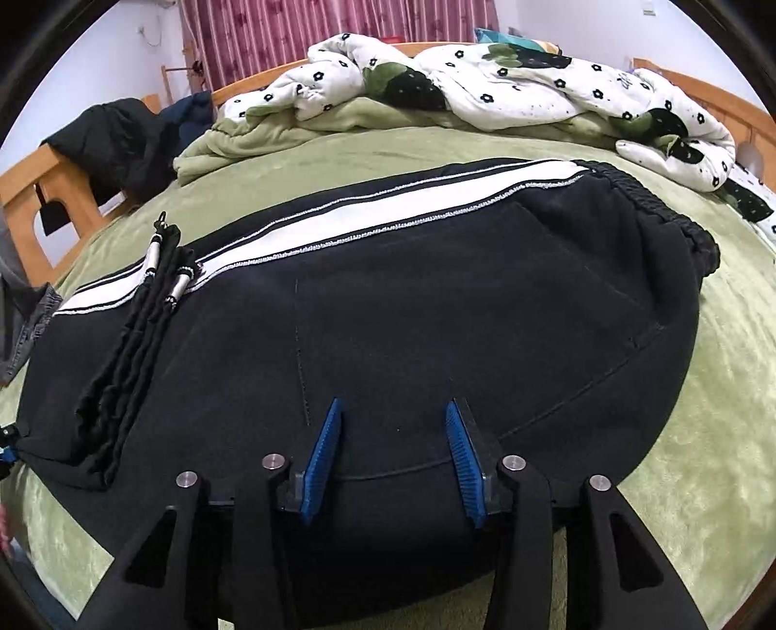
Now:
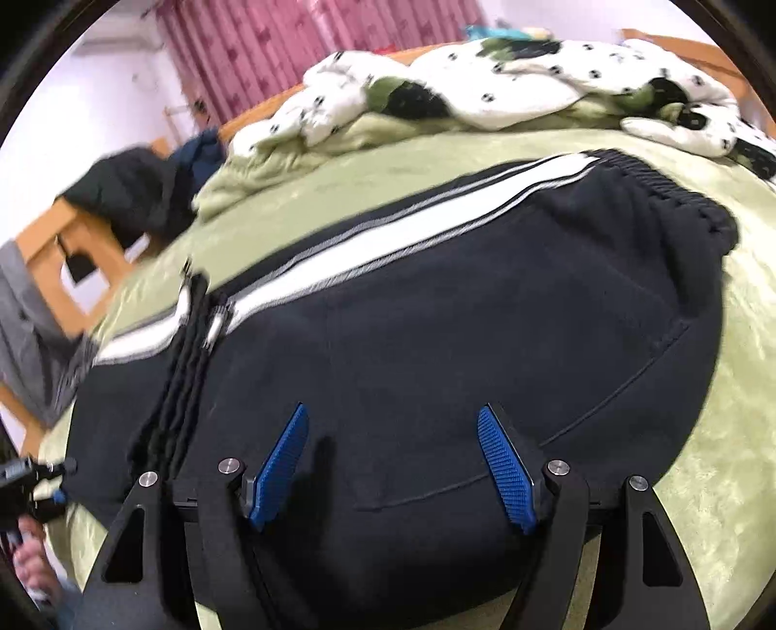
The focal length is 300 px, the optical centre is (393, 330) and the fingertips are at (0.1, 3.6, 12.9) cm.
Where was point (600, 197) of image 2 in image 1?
[586, 204]
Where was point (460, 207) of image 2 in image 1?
[444, 194]
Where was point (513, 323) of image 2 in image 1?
[488, 309]
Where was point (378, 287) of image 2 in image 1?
[353, 260]
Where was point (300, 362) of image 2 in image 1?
[266, 325]
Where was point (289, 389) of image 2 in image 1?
[253, 355]
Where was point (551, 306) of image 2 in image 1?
[527, 297]
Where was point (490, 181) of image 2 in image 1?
[478, 173]
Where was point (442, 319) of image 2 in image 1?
[416, 297]
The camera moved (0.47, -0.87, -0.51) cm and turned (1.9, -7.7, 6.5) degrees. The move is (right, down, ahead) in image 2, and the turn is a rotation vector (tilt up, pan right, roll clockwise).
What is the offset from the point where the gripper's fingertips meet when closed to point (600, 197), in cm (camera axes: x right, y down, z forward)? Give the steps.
Same point in image 1: (586, 204)
Lens distortion: too large to triangulate
Depth by eye ~ 15.9 cm
Right of the camera ~ 14.5 cm
Down from the camera ~ -9.3 cm
Offset = (right, down, depth) - fingertips = (14.5, -9.3, 15.9) - (0.1, 3.6, 12.9) = (14.4, -12.9, 3.0) cm
Between the fingers? no
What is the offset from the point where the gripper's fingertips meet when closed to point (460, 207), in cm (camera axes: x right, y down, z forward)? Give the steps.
Same point in image 1: (444, 194)
Lens distortion: too large to triangulate
Depth by eye ~ 21.3 cm
Right of the camera ~ 5.1 cm
Down from the camera ~ -9.4 cm
Offset = (right, down, depth) - fingertips = (5.1, -9.4, 21.3) - (0.1, 3.6, 12.9) = (5.0, -13.0, 8.4) cm
Between the fingers? no
